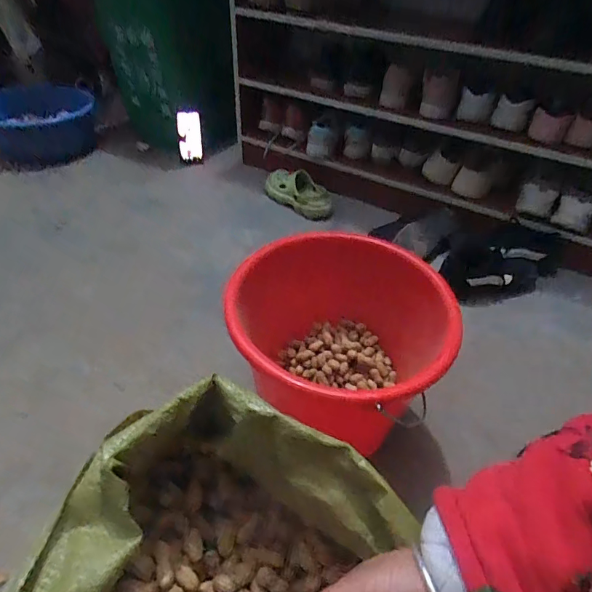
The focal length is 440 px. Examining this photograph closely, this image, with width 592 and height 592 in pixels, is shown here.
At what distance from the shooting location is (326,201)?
1.132 meters

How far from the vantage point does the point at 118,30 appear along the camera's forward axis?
94.9cm

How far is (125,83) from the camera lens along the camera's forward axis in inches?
42.09

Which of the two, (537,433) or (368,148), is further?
(368,148)

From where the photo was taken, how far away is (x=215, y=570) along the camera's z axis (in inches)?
14.44

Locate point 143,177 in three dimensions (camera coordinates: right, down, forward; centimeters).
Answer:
(-40.0, -31.2, 116.0)

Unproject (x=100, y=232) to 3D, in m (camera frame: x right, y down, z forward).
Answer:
(-0.467, -0.152, 1.052)

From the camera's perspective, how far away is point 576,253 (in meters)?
0.979

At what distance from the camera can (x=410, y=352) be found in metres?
0.710

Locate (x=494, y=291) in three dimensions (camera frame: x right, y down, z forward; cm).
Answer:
(43.3, -1.0, 96.1)

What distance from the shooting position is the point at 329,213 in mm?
1145

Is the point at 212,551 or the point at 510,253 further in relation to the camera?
the point at 510,253

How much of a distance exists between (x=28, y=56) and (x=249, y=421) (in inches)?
48.04

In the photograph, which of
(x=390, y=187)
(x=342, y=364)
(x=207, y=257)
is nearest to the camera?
(x=342, y=364)

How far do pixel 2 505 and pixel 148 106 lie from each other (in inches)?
35.53

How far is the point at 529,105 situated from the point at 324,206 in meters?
0.489

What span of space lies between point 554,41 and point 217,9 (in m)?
0.627

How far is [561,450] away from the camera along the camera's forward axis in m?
0.253

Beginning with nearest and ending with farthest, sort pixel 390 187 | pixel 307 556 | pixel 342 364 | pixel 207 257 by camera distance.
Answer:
1. pixel 307 556
2. pixel 342 364
3. pixel 207 257
4. pixel 390 187

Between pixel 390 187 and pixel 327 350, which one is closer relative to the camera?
pixel 327 350

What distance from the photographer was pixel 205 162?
1204 mm

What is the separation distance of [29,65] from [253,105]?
0.580m

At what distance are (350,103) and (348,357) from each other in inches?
22.07
